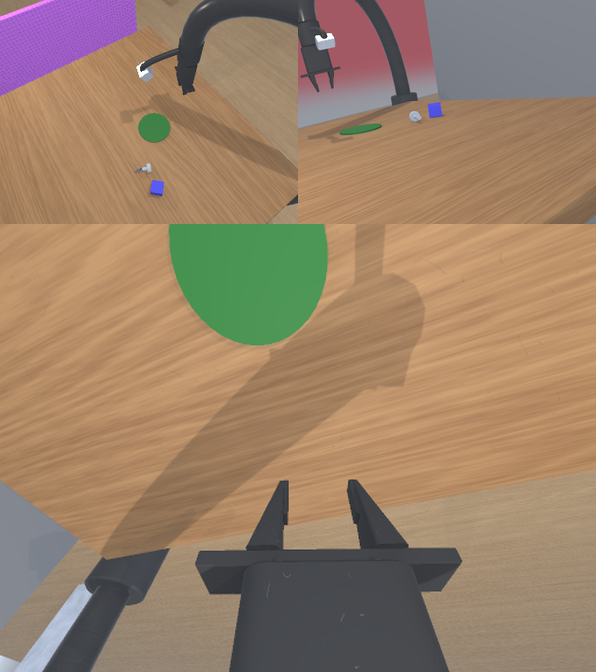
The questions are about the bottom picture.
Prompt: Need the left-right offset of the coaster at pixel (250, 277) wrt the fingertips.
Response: Left: 4 cm.

